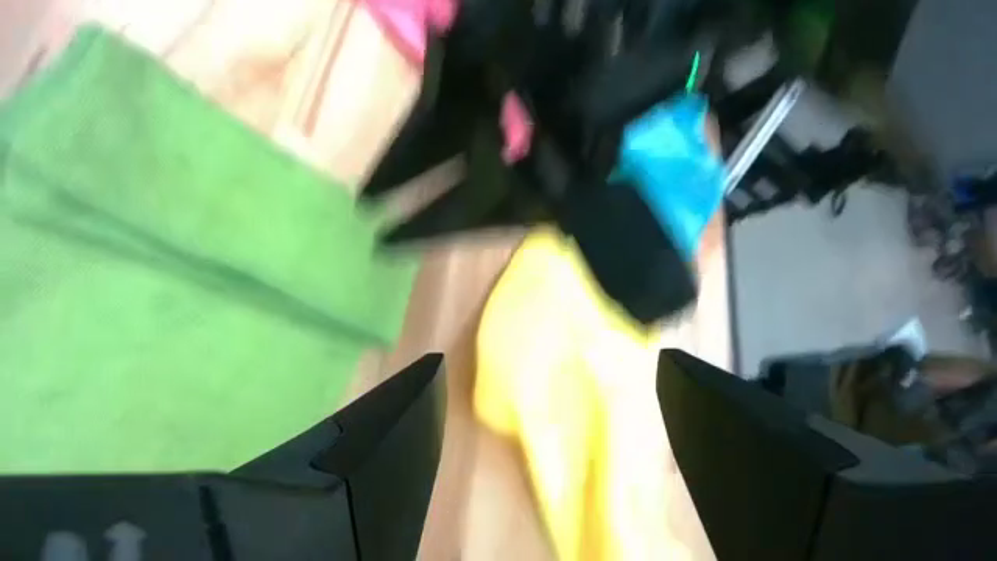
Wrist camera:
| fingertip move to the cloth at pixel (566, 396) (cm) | 3.5 to the right, 14.6 down and 22.3 forward |
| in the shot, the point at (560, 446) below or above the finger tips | below |
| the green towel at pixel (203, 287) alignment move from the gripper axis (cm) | 15.9 to the left and 3.0 down |
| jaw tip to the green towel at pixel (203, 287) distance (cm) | 21.2 |
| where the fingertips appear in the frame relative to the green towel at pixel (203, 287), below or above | below |
